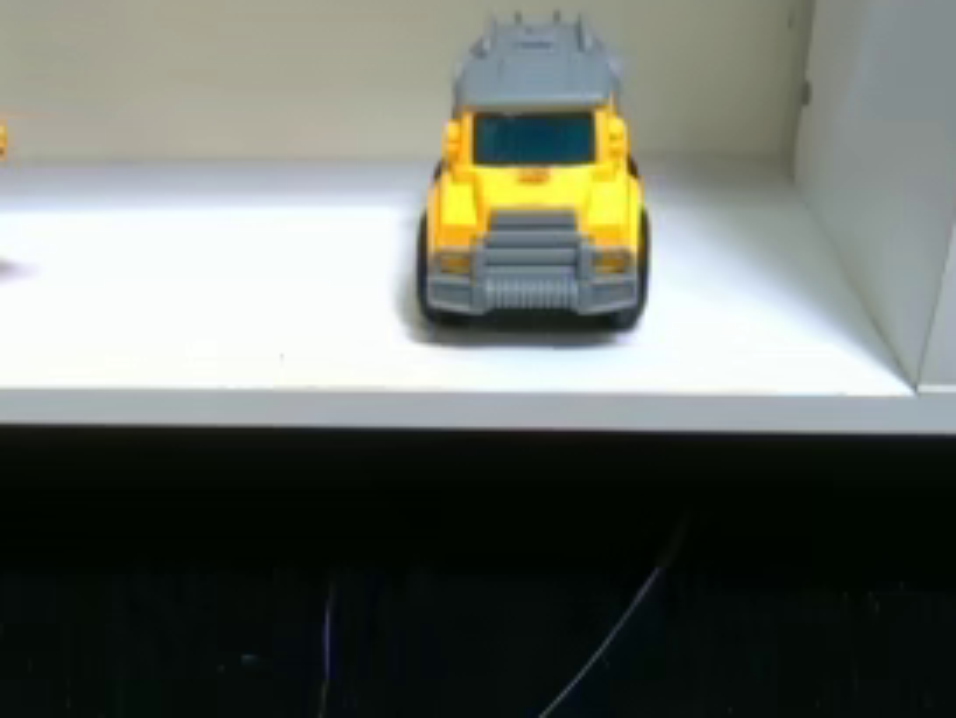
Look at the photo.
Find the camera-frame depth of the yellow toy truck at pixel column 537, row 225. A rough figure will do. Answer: Somewhere near 29 cm.
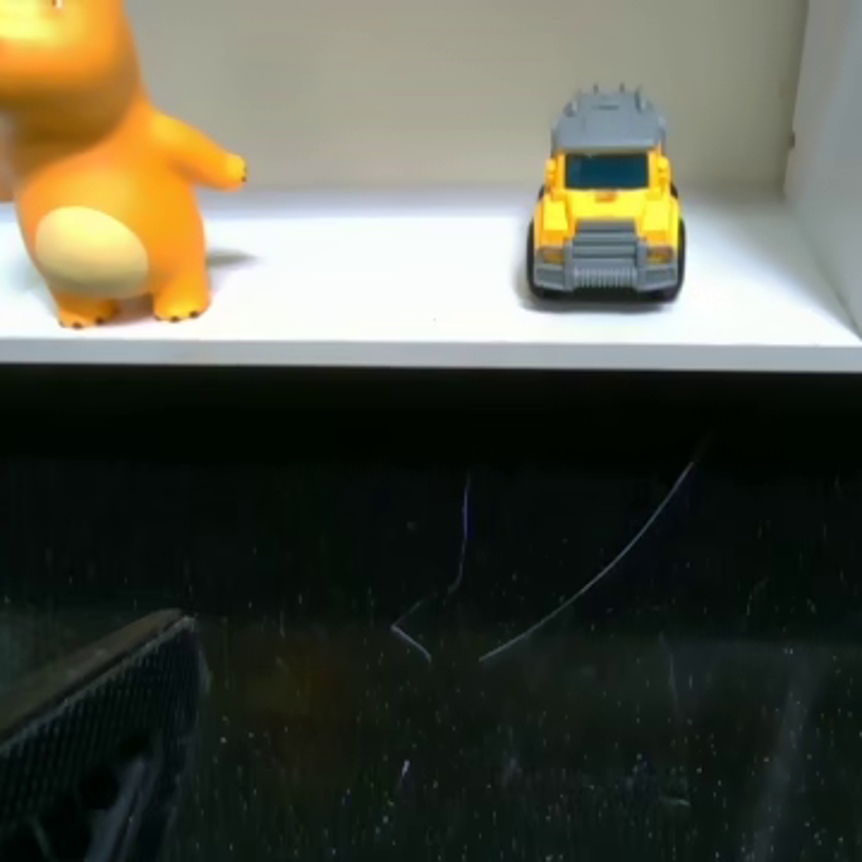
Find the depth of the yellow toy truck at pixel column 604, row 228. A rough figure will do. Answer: Somewhere near 29 cm.
